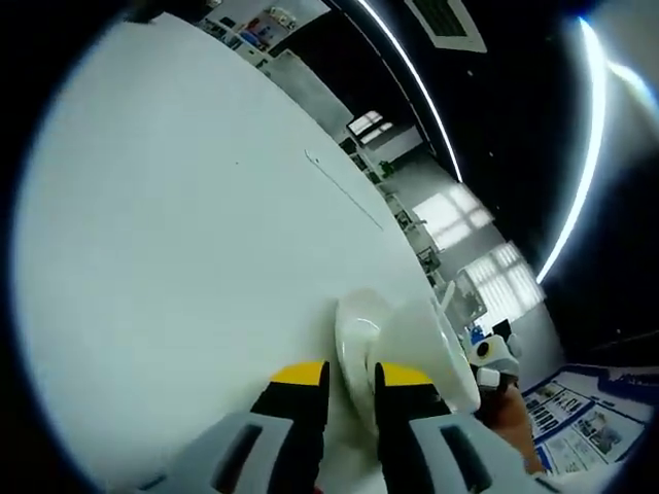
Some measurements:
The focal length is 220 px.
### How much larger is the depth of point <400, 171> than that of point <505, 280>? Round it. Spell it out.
Two hundred forty centimetres

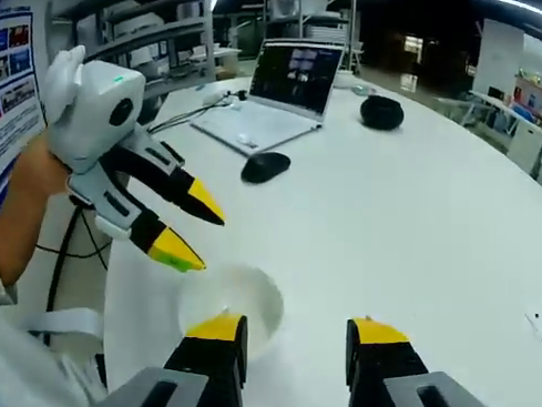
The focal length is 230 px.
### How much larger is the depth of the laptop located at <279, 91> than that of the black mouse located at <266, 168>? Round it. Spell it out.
Twenty-five centimetres

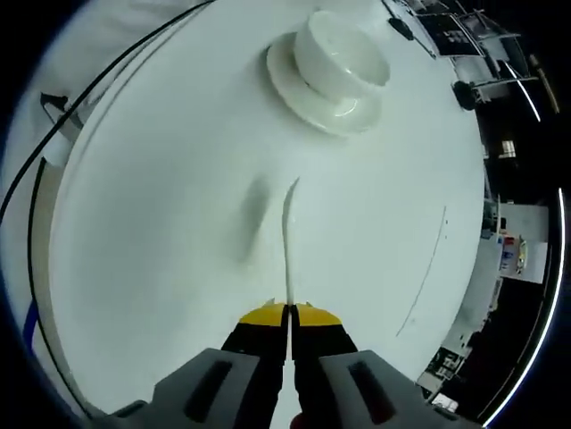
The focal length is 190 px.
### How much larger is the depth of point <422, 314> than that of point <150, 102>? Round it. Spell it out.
Twenty centimetres

